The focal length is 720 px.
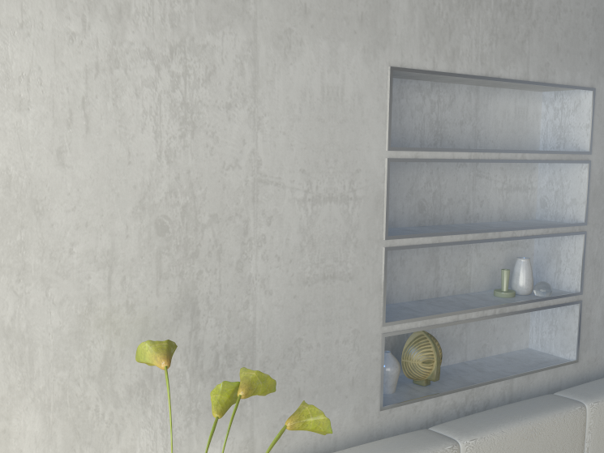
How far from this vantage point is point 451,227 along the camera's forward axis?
7.80 feet

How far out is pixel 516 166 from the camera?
103 inches

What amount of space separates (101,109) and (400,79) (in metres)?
1.06

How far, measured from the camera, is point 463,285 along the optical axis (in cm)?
253

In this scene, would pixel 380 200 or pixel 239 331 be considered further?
pixel 380 200

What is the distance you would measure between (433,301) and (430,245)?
35 centimetres

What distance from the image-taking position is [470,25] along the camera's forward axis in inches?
84.0

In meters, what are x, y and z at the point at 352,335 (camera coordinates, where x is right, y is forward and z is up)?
(0.14, 2.00, -0.31)

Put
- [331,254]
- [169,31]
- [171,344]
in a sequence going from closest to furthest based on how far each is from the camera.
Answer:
1. [171,344]
2. [169,31]
3. [331,254]

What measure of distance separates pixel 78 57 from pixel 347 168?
0.75m

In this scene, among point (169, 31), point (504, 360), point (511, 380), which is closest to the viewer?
point (169, 31)

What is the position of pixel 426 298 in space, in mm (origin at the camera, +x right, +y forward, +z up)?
(426, 2441, -246)

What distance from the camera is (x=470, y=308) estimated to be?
90.7 inches

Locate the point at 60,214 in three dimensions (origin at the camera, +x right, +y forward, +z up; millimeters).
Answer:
(-510, 1534, 26)

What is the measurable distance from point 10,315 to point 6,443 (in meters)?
0.27

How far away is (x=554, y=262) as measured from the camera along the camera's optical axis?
2651mm

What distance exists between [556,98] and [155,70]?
1609 millimetres

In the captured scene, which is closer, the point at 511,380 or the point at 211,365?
the point at 211,365

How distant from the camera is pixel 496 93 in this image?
2528 mm

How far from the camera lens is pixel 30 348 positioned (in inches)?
60.2

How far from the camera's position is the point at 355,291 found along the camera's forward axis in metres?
1.99

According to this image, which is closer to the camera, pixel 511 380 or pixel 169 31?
pixel 169 31

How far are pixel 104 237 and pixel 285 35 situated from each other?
2.19ft
